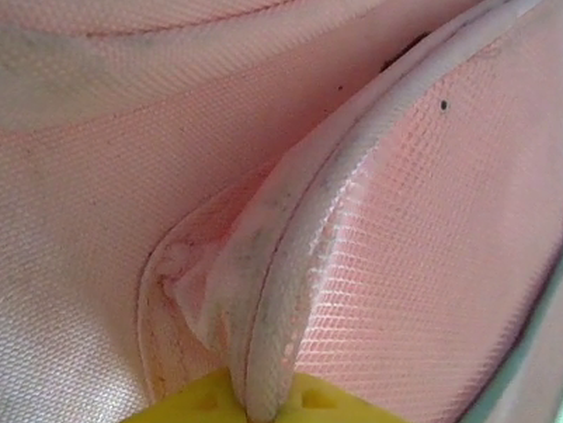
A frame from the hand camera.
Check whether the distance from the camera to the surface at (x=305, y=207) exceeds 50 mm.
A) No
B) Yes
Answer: B
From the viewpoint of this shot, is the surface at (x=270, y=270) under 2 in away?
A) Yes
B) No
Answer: B
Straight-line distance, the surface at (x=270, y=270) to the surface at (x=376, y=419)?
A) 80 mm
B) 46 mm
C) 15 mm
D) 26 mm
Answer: D
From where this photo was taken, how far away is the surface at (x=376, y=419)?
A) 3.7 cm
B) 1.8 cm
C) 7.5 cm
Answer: C
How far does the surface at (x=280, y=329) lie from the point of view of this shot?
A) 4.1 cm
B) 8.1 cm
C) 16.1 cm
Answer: B
